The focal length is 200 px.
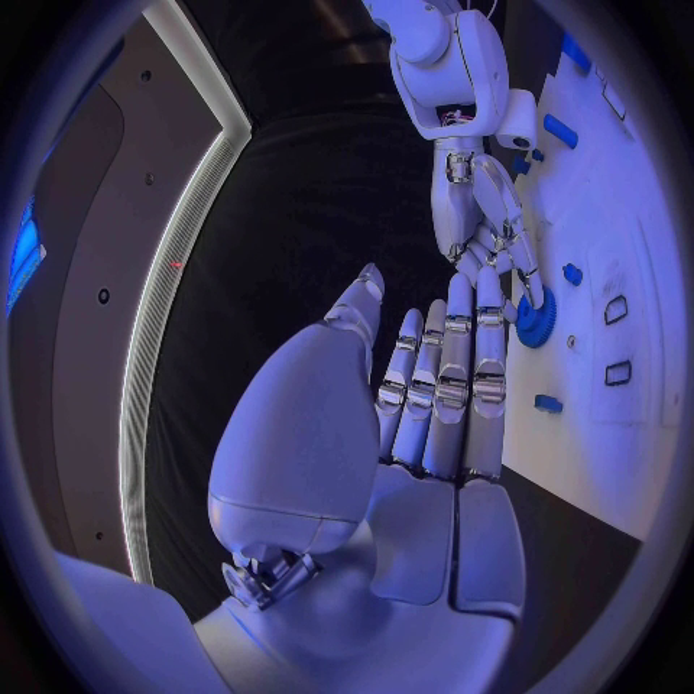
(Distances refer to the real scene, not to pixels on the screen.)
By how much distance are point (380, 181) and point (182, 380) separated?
4.359 ft

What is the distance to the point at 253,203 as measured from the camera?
36.71 inches

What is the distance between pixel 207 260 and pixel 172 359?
21.87 inches

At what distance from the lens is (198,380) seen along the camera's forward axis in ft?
2.791

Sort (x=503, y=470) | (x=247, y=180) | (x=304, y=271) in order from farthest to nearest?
(x=247, y=180)
(x=304, y=271)
(x=503, y=470)

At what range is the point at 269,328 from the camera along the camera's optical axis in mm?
755

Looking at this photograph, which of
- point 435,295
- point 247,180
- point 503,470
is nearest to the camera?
point 503,470

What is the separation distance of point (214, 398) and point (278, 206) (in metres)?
0.817

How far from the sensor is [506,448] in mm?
194

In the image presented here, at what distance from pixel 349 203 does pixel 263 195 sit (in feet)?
1.780

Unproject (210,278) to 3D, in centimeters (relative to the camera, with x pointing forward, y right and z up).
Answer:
(94.6, -80.7, 31.8)

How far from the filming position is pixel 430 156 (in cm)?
67.1

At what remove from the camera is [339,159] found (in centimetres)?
79.6

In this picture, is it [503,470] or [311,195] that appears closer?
[503,470]

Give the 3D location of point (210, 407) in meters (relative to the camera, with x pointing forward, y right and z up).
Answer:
(0.798, -0.676, -0.233)

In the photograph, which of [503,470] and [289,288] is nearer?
[503,470]

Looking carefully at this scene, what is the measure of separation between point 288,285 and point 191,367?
70.7 cm

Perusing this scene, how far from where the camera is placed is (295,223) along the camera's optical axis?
0.803m

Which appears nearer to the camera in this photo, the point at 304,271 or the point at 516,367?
the point at 516,367

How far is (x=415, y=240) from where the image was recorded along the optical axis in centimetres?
64.5

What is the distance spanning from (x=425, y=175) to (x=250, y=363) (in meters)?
0.963

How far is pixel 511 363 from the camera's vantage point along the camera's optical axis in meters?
0.219

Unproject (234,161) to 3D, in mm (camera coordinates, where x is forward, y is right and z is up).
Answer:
(1126, -903, 1169)
